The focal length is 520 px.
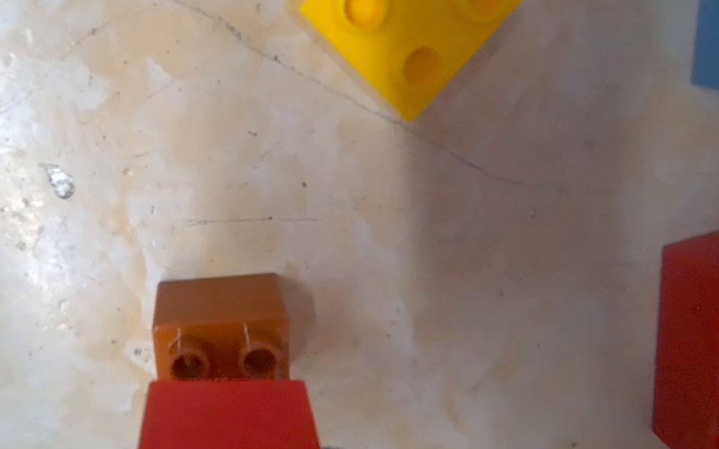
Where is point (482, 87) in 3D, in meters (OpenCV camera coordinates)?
(0.028, -0.031, 0.136)

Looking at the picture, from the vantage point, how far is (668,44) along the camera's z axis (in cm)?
14.8

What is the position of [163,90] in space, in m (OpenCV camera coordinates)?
(-0.045, -0.029, 0.111)

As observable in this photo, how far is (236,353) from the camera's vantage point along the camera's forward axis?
0.111 meters

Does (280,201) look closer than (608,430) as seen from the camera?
Yes

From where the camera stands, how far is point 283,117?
123 mm

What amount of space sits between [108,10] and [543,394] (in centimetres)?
16.2

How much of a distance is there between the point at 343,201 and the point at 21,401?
104 millimetres

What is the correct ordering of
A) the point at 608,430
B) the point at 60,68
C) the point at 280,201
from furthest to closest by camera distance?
the point at 608,430 → the point at 280,201 → the point at 60,68

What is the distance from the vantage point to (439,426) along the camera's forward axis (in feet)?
0.571

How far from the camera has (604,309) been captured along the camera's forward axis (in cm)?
17.5

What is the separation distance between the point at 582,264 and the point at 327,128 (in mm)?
84

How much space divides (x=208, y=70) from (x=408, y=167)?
5.5 cm

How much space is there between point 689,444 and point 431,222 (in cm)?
10.3

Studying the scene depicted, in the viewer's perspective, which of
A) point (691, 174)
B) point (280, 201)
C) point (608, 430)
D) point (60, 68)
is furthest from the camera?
point (608, 430)

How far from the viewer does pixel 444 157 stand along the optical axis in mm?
140

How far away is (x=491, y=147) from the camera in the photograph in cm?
14.3

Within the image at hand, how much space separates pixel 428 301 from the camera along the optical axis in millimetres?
155

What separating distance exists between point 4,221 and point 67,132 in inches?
1.07

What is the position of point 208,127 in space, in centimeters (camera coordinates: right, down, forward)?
(-3.6, -2.2, 11.8)

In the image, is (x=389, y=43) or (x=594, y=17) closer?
(x=389, y=43)

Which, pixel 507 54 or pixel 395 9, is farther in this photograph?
pixel 507 54

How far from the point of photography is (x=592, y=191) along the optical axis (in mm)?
157
